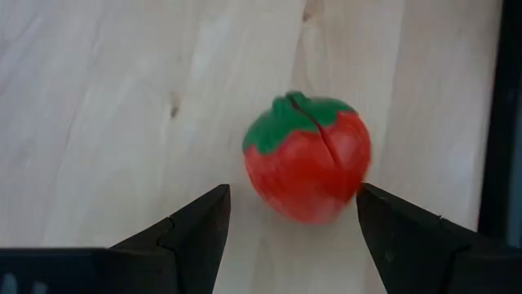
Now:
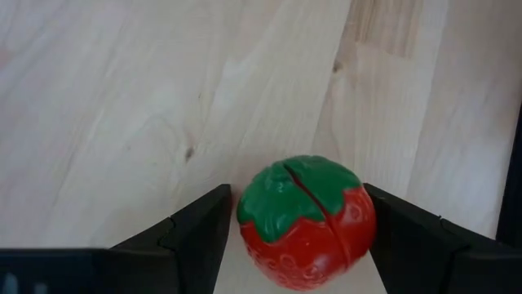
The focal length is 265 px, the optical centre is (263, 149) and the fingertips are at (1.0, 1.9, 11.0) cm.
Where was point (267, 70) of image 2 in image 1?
[240, 27]
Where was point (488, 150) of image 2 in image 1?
[466, 87]
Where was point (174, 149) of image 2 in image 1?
[160, 110]
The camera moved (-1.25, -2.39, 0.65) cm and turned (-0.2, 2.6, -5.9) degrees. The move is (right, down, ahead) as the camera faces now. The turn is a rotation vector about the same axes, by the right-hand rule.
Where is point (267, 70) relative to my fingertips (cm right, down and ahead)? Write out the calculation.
Match in image 1: (240, 27)
Lens distortion: small
Corrected for the turn = (240, 27) rotated by (0.2, -2.6, 5.9) degrees = (241, 23)
Disparity in y = 23 − 70 = -47 px
Pixels from centre = 23 − 149 = -126 px
Depth = (focal length × move down − pixels from centre × move ahead) / disparity = (265 × (-2.39) − (-126) × 0.65) / (-47) = (-633.35 − (-81.9)) / (-47) = -551.45 / (-47) = 11.7 cm
Right of the camera = (x − centre x) × depth / focal length = (267 − 263) × 11.7 / 265 = 0.2 cm
Down from the camera = (y − centre y) × depth / focal length = (70 − 149) × 11.7 / 265 = -3.5 cm
From the fingertips = (right, down, depth) − fingertips = (0.2, -3.5, 11.7) − (1.0, 1.9, 11.0) = (-0.8, -5.4, 0.7) cm
Would closing now pinch that exact spot? no
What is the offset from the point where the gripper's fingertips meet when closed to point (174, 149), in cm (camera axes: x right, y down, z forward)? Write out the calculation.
Match in image 1: (160, 110)
Lens distortion: small
Corrected for the turn = (160, 110) rotated by (0.2, -2.6, 5.9) degrees = (151, 97)
Disparity in y = 97 − 149 = -52 px
Pixels from centre = 97 − 149 = -52 px
Depth = (focal length × move down − pixels from centre × move ahead) / disparity = (265 × (-2.39) − (-52) × 0.65) / (-52) = (-633.35 − (-33.8)) / (-52) = -599.55 / (-52) = 11.5 cm
Right of the camera = (x − centre x) × depth / focal length = (174 − 263) × 11.5 / 265 = -3.9 cm
Down from the camera = (y − centre y) × depth / focal length = (149 − 149) × 11.5 / 265 = 0.0 cm
From the fingertips = (right, down, depth) − fingertips = (-3.9, 0.0, 11.5) − (1.0, 1.9, 11.0) = (-4.9, -1.9, 0.5) cm
Would closing now pinch that exact spot? maybe
